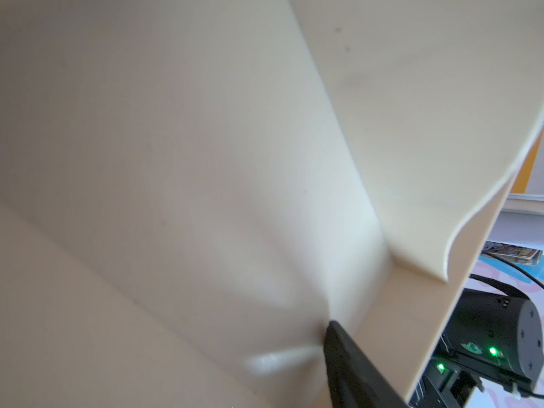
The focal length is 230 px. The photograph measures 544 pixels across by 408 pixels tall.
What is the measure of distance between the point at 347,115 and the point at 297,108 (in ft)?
0.057

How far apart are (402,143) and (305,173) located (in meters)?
0.029

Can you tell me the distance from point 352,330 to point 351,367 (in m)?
0.035

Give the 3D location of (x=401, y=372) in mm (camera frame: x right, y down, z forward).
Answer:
(50, 61, 93)

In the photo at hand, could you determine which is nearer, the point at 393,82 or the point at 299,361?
the point at 393,82

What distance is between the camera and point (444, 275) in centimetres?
10.2

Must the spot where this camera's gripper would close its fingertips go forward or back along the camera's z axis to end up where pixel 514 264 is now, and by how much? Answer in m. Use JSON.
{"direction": "forward", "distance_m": 0.335}

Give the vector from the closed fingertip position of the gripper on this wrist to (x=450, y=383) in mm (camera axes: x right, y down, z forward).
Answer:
(170, 104, 128)

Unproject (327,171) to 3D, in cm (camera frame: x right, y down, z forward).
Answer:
(1.7, -1.0, 7.4)

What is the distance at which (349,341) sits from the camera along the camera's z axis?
0.081 metres

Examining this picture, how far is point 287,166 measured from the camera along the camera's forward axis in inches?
2.59

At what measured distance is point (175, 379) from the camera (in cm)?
6.5

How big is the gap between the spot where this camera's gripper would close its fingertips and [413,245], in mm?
73

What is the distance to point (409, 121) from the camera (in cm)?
6.5

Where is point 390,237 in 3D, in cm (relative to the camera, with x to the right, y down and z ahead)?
(4.9, 1.3, 10.0)

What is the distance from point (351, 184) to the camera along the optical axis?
0.269 feet

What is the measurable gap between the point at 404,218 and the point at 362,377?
0.168 ft

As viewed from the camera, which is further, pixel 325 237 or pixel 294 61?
pixel 325 237

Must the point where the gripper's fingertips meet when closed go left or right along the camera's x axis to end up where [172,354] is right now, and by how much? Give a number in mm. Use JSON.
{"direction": "left", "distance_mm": 24}

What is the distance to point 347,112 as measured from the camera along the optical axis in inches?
2.72

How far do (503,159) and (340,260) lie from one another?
52mm

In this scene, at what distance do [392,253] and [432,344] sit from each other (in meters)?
0.035

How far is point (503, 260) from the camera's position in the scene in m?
0.442

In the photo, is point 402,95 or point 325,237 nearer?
point 402,95

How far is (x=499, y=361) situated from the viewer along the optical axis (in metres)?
0.194
